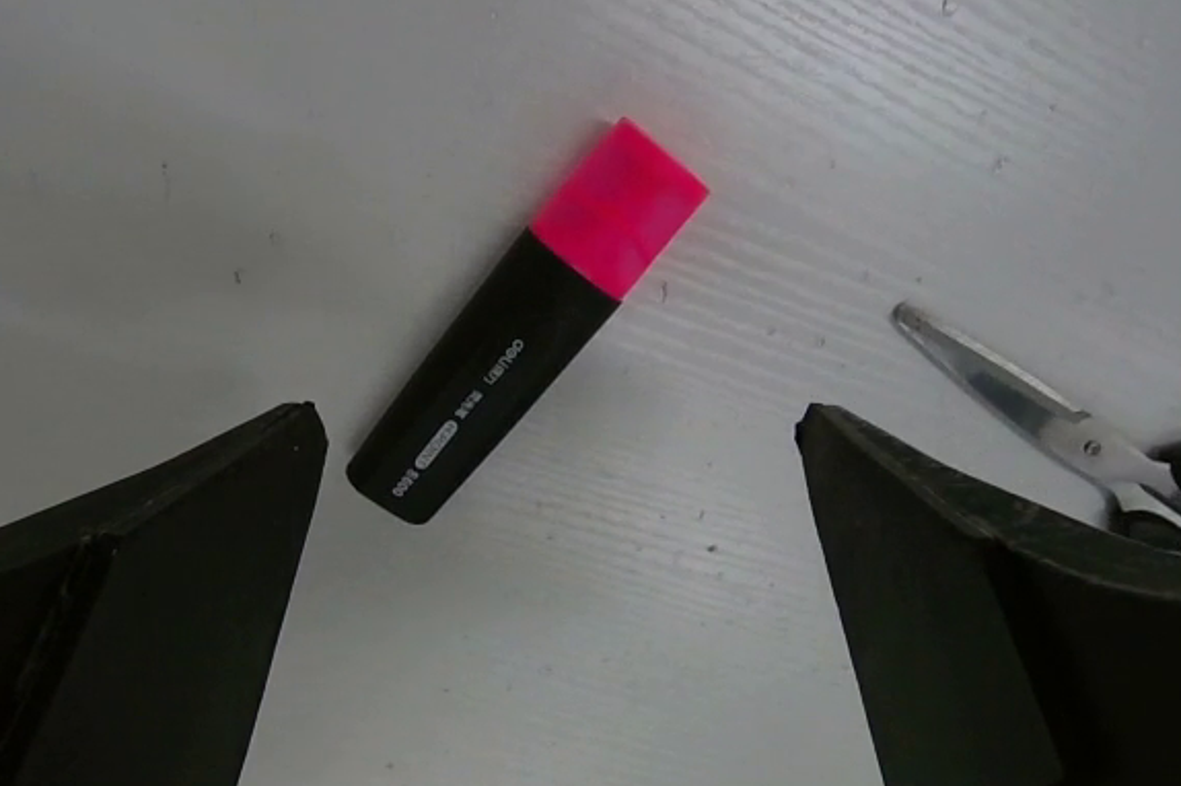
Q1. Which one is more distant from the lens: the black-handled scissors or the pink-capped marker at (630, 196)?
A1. black-handled scissors

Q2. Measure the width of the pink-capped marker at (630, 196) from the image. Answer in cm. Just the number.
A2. 2.6

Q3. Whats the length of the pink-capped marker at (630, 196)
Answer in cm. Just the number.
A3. 10.3

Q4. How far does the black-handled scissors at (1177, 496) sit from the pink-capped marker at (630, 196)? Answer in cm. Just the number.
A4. 18.5

